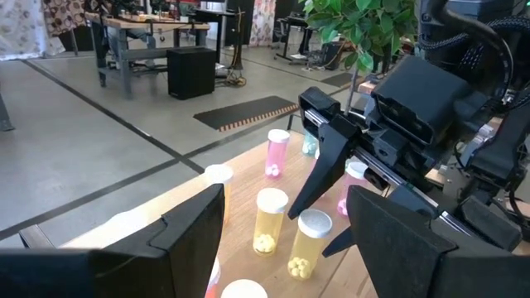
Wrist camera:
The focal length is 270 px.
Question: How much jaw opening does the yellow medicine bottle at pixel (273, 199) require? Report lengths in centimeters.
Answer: 2.2

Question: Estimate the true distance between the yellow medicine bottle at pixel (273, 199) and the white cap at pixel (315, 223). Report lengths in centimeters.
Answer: 4.1

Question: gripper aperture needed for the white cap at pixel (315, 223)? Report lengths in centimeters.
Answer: 2.6

